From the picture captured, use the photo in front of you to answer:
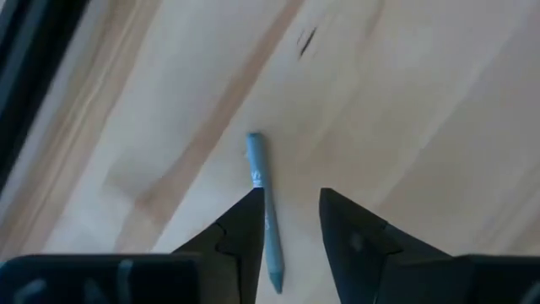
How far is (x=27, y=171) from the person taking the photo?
6.28 inches

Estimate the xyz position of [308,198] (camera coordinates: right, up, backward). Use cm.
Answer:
(1.9, -2.3, -14.3)

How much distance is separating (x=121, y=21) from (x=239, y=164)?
9.7 centimetres

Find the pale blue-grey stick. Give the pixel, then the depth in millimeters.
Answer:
(272, 240), 147 millimeters

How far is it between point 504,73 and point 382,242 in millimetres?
117

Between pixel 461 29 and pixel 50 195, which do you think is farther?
pixel 50 195

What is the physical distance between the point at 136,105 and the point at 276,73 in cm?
7.7

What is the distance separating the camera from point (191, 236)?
15.4 centimetres

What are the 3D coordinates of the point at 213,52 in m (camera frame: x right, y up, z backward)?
(-0.030, 0.051, -0.138)

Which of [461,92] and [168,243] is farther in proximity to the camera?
[168,243]

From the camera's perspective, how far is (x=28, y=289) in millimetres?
35

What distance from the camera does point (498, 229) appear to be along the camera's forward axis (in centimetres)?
13.5

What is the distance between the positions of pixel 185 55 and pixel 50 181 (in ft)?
0.36

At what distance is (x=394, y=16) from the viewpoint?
127mm

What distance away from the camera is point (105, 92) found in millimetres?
148

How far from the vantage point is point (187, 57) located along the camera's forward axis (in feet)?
0.46

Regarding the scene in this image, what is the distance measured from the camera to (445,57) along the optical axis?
0.415ft

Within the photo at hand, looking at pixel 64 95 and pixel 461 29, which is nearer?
pixel 461 29
